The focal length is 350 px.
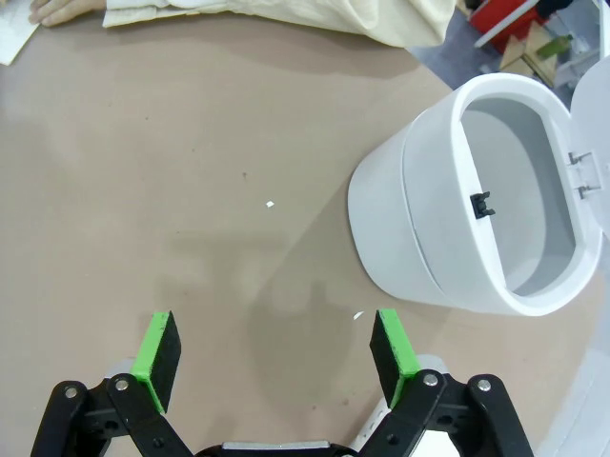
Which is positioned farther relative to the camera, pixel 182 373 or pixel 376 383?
pixel 376 383

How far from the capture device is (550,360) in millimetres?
312

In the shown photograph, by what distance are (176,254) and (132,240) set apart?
34 mm

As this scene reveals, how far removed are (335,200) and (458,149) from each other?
0.436ft

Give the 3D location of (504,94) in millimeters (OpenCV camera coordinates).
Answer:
(116, -82, 166)

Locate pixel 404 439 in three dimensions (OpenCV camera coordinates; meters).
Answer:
(0.026, 0.052, 0.075)

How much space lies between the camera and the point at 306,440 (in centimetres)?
24.1

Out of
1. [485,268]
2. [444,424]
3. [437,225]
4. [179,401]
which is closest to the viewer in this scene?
[444,424]

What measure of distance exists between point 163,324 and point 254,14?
0.27m

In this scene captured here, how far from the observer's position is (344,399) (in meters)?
0.25

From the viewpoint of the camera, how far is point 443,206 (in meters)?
0.15

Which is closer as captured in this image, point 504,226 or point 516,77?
point 516,77

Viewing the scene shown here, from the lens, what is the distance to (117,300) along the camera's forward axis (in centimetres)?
21.8

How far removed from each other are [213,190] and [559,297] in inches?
9.14

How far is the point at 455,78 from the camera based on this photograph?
4.586ft

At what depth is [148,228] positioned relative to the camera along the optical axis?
22.8cm

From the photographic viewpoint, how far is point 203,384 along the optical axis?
22.8 cm
